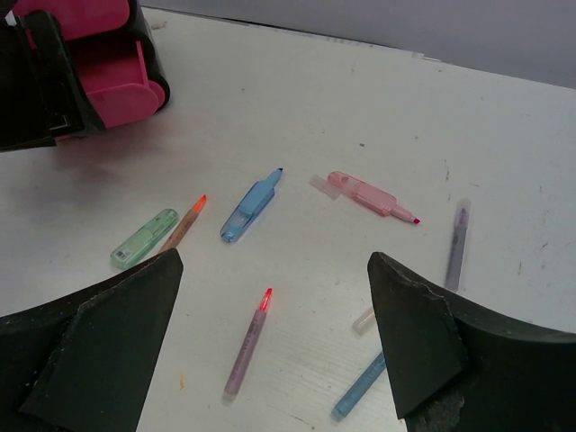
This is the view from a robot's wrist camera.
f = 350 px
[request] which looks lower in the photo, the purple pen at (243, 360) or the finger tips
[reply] The purple pen at (243, 360).
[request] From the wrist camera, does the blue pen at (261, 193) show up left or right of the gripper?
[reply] Left.
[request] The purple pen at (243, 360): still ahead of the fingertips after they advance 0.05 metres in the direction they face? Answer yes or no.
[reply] No.
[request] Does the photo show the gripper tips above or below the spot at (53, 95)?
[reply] Below.
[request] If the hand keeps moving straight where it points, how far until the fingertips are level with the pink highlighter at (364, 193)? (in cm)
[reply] Approx. 20.0 centimetres.
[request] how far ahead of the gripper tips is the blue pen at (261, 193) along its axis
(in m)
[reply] Approx. 0.203 metres.
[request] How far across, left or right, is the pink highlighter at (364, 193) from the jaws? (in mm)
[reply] 93 millimetres to the right.
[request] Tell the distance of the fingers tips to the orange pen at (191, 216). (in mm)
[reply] Approx. 276 millimetres.
